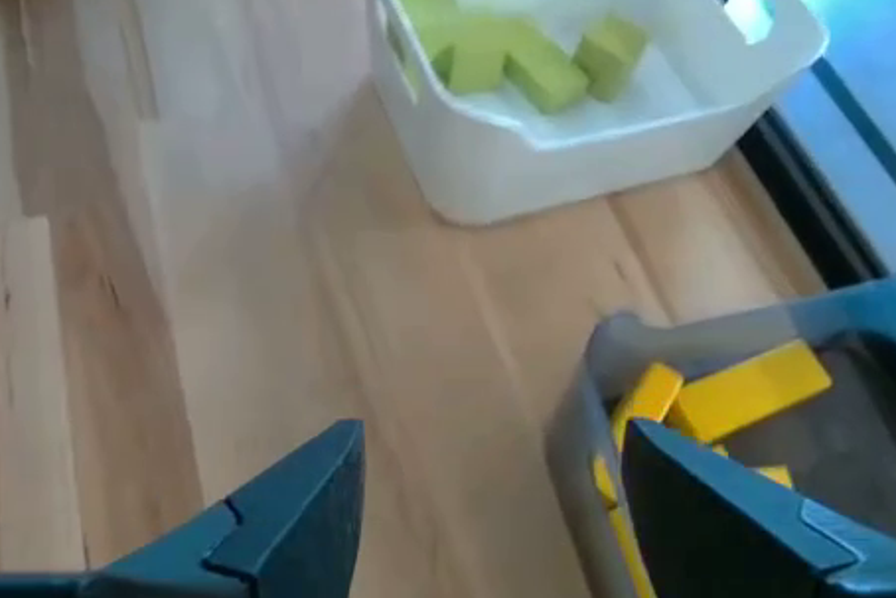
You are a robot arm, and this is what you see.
Determine whether the gripper is lined up with the white bin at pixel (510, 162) to a tolerance of 0.9 inches. True or false?
false
Distance from the end of the fingers to the green block at pixel (614, 40), please.
12.4 inches
How much does the wrist need to advance for the fingertips to be even with the white bin?
7.5 inches
